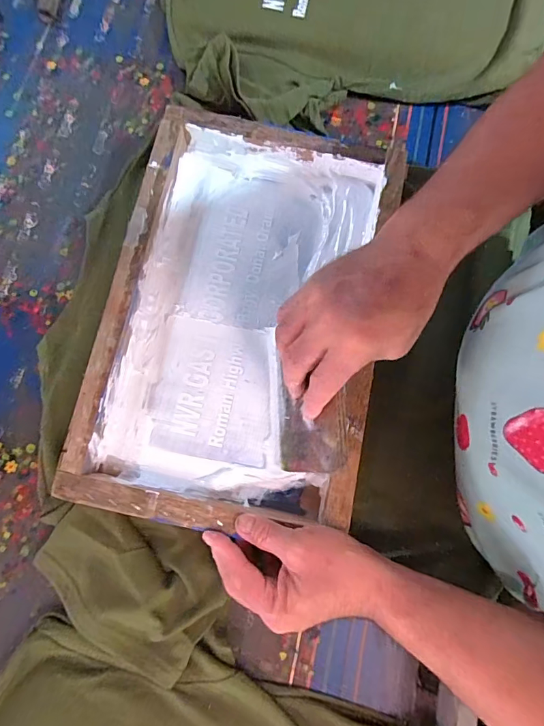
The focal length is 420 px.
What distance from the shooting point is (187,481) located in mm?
431

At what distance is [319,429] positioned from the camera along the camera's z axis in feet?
1.186

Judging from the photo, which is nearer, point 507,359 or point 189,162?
point 507,359

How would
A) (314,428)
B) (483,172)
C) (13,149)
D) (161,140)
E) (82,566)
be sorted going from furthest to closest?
1. (13,149)
2. (161,140)
3. (82,566)
4. (314,428)
5. (483,172)

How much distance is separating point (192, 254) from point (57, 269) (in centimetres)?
16.5

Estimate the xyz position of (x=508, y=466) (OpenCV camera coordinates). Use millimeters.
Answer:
(177, 77, 317)

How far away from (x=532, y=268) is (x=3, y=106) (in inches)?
25.55

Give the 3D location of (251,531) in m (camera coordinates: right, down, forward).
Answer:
(-0.018, 0.148, 0.372)

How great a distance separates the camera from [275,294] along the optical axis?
474 mm

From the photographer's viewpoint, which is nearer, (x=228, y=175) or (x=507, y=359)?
(x=507, y=359)

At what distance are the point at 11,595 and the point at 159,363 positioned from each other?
0.272 meters

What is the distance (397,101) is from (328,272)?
35.9cm

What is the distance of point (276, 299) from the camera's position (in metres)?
0.472

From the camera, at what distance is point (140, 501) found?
0.392m

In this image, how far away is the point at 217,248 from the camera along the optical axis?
0.486 meters

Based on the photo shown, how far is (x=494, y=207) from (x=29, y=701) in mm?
582

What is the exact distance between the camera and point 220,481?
430 millimetres

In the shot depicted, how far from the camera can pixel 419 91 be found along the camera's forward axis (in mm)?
541

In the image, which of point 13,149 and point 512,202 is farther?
point 13,149

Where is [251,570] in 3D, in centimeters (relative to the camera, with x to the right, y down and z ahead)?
(-1.7, 17.6, 35.9)

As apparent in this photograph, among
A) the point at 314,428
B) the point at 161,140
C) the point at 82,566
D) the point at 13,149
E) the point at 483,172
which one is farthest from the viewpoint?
the point at 13,149

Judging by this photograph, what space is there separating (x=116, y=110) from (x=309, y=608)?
0.609 meters

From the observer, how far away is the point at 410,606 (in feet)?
1.083
